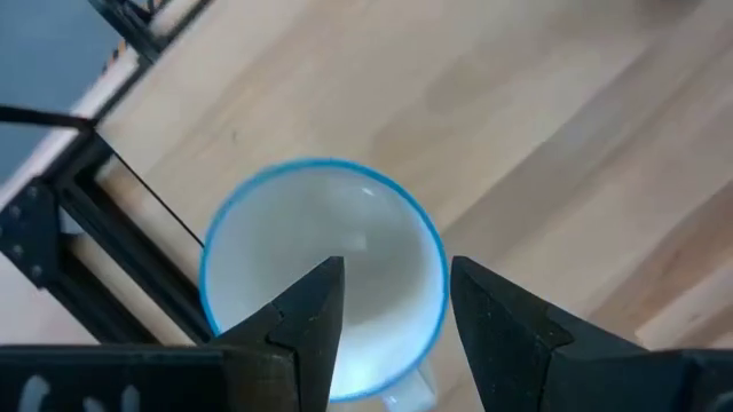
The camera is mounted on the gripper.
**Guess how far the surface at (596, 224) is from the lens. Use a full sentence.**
The picture puts the surface at (596, 224) at a depth of 263 millimetres.

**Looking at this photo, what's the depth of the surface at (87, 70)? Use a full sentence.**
From the viewpoint of this photo, the surface at (87, 70) is 268 millimetres away.

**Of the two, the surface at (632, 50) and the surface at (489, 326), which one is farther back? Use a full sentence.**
Looking at the surface at (632, 50) and the surface at (489, 326), the one further back is the surface at (632, 50).

